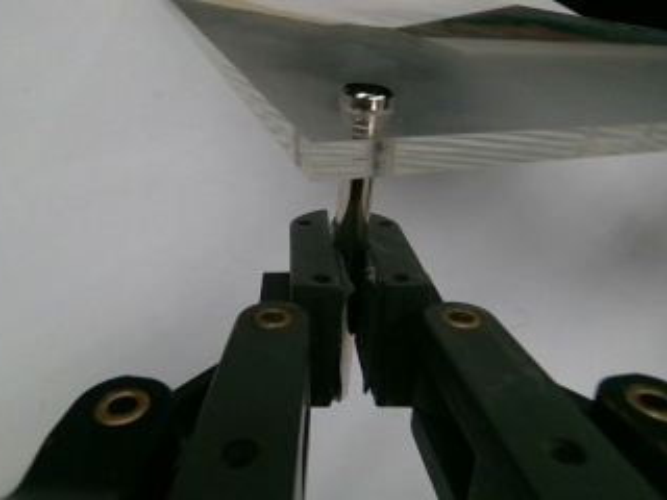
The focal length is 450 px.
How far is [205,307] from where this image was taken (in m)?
0.176

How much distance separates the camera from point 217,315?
0.174m

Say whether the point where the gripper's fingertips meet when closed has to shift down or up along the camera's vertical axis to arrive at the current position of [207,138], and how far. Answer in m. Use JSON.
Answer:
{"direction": "up", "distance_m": 0.060}

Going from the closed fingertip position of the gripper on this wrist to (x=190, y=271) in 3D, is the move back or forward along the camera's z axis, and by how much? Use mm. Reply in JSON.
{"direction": "forward", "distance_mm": 71}

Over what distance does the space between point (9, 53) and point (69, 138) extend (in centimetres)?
7.7

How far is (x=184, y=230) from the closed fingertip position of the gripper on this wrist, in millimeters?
108

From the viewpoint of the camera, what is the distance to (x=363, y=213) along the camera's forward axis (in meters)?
0.092

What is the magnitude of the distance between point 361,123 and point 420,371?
47 millimetres

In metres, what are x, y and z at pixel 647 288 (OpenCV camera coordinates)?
(0.166, 0.020, 0.246)

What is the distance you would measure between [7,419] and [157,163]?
0.124 metres

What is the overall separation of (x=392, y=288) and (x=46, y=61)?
256 mm

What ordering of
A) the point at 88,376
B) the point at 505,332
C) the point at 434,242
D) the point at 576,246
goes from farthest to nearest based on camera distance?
1. the point at 576,246
2. the point at 434,242
3. the point at 88,376
4. the point at 505,332

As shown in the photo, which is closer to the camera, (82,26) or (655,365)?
(655,365)

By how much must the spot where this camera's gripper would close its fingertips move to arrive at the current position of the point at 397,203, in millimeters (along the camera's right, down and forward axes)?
(29, -26, 126)

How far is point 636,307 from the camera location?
0.774ft

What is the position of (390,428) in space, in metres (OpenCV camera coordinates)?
(0.021, 0.065, 0.166)

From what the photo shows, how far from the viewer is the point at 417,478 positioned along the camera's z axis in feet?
0.517

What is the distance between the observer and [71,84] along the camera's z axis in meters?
0.232

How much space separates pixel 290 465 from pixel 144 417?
0.070 feet

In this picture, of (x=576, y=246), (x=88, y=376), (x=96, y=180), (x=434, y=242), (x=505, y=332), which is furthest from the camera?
(x=576, y=246)

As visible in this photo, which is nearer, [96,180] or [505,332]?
[505,332]

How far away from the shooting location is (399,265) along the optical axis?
0.087m

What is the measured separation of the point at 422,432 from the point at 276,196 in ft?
0.522

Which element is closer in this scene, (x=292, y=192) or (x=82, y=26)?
(x=292, y=192)

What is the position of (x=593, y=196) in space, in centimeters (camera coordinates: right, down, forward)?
(15.9, -3.3, 28.5)

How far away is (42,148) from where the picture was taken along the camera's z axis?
0.662ft

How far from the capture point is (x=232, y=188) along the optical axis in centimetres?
21.6
